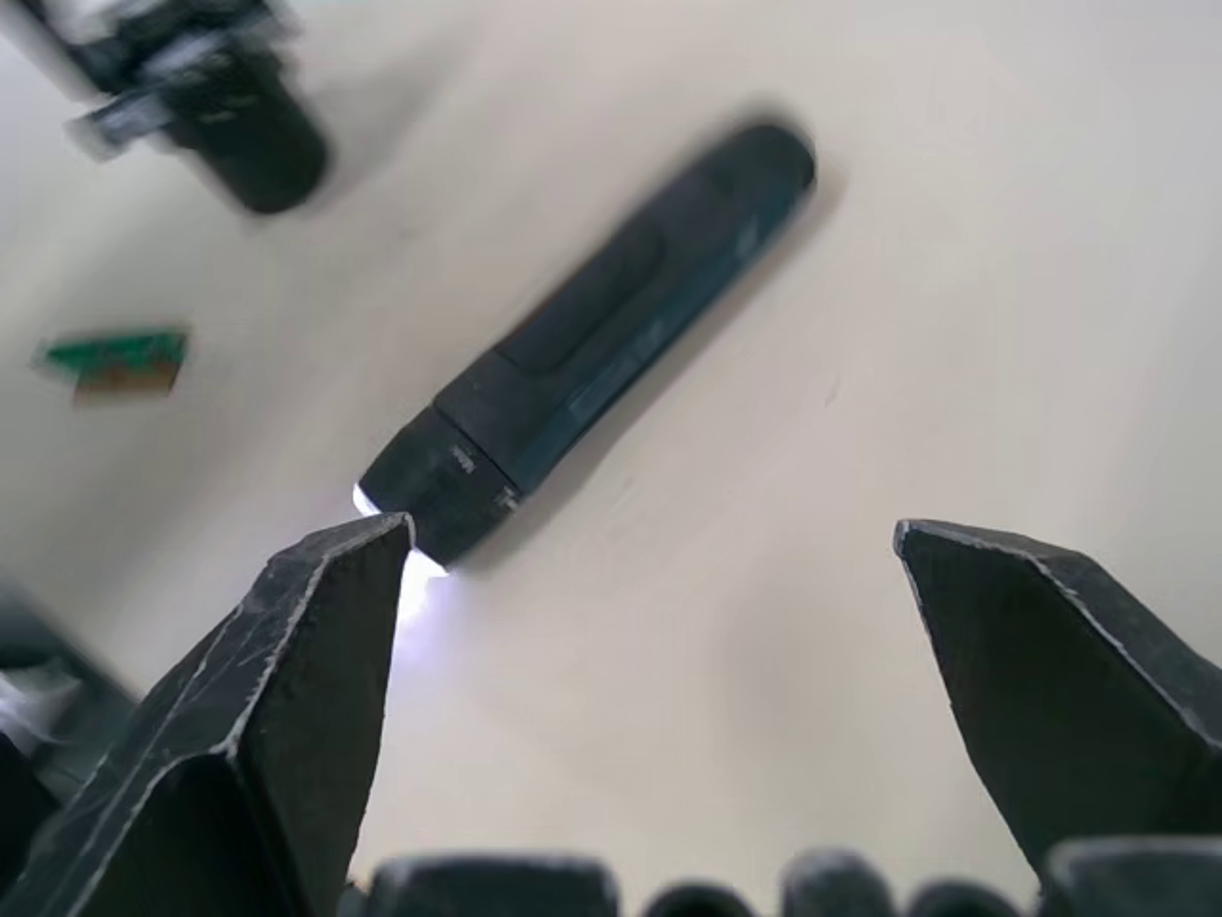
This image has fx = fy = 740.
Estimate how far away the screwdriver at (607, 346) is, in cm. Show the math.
True size ≈ 3.6 cm
Endpoints: (552, 291), (640, 379)
Size in the image = √((640 − 552)² + (379 − 291)²) = 124 px
Distance from the camera = focal length × true size ÷ size in the image = 740 × 3.6 ÷ 124 = 21.5 cm
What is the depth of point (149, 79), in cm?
22.5
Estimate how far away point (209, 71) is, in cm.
22.8
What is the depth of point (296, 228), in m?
0.271
